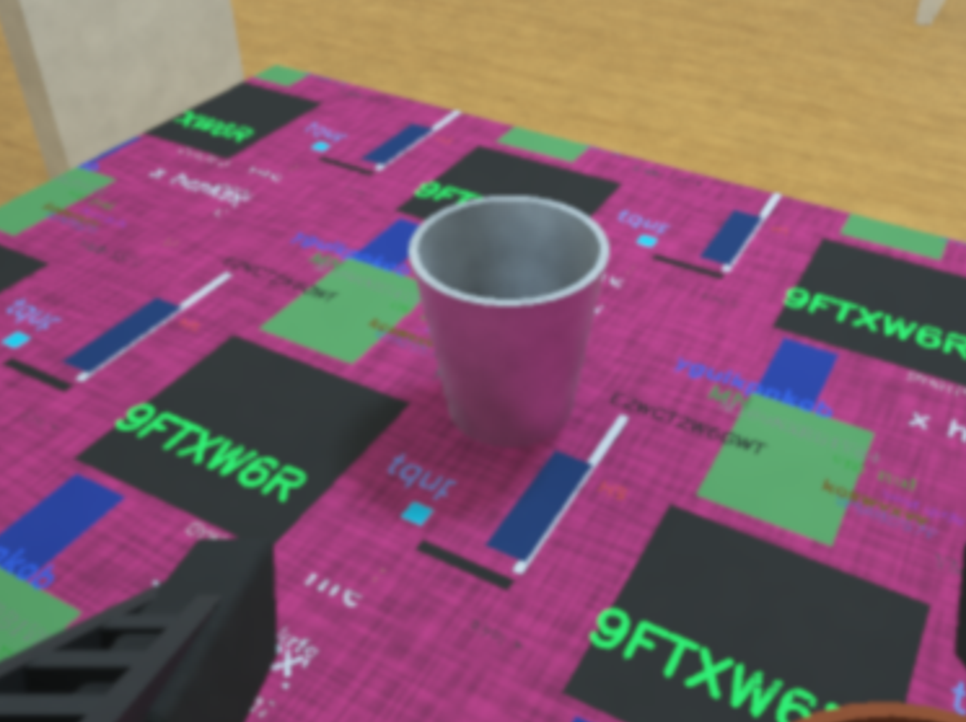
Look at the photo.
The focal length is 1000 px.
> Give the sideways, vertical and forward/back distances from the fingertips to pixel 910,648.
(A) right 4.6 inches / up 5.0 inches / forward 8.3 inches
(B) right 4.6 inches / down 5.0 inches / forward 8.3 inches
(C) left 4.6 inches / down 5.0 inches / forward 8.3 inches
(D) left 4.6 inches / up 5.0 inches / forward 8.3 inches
(B)
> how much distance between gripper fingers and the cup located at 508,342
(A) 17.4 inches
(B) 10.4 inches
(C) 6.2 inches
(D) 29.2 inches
(B)
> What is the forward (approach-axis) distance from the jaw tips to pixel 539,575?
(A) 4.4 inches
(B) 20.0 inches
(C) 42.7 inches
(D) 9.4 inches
(D)
